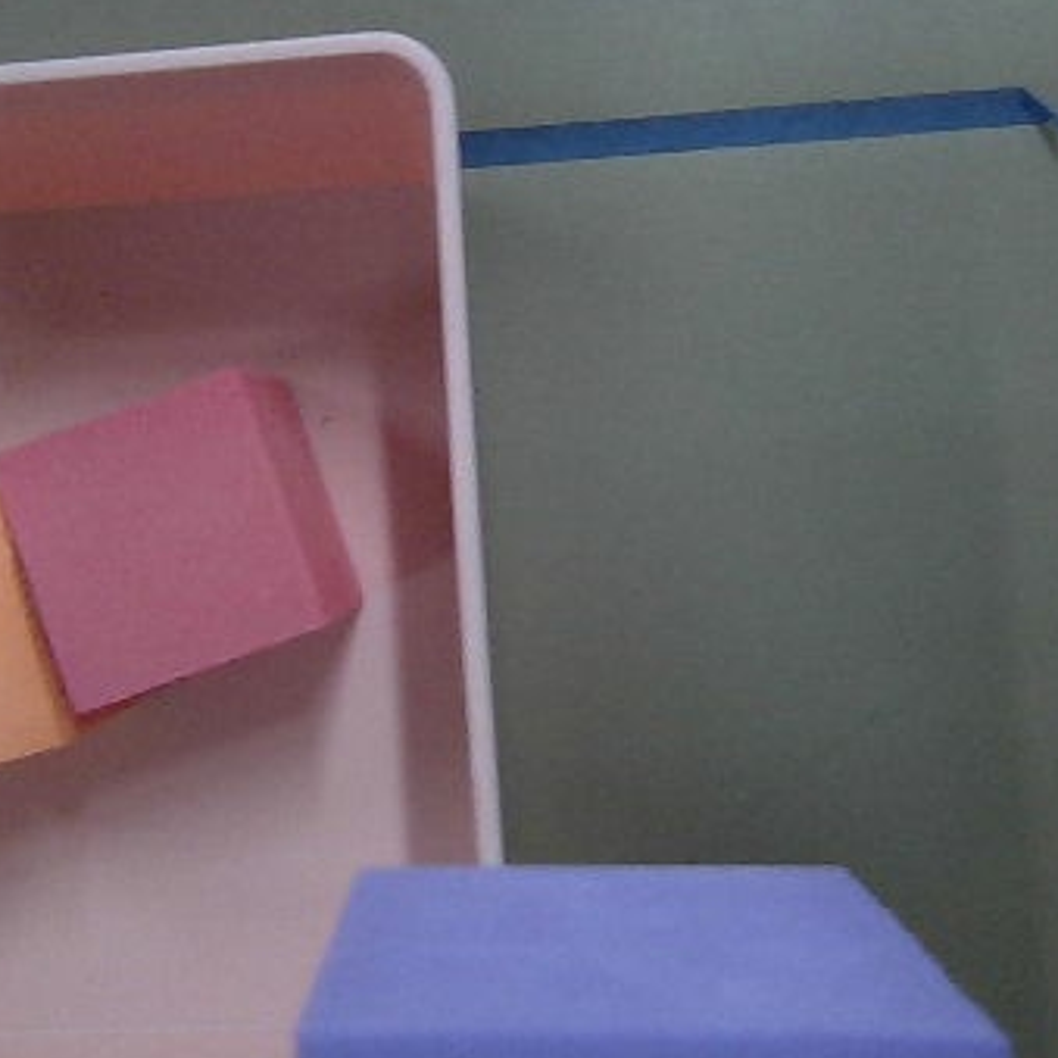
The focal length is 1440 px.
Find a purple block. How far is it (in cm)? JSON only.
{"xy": [647, 1025], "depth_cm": 12.4}
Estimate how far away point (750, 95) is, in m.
0.380
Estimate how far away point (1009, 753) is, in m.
0.372
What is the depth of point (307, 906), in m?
0.381
